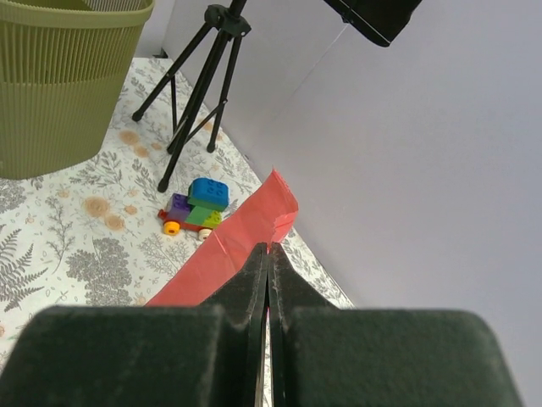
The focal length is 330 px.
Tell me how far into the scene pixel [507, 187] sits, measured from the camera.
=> ~19.8in.
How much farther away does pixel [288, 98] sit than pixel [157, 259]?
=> ~5.8in.
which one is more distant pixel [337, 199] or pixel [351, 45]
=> Pixel [337, 199].
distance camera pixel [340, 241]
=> ~28.5in.
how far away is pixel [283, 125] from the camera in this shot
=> ~28.9in.
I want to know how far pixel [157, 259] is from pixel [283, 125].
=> ~15.2in.
